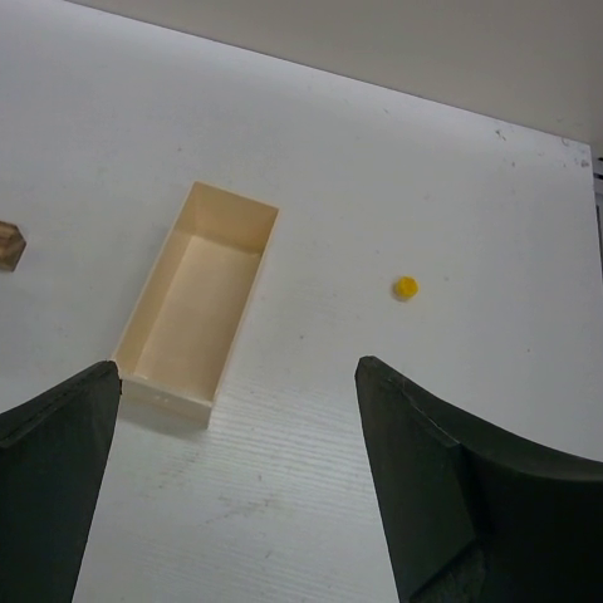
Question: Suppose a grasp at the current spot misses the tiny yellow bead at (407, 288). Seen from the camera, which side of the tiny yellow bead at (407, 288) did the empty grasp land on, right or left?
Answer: left

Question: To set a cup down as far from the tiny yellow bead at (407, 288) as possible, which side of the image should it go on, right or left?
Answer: left

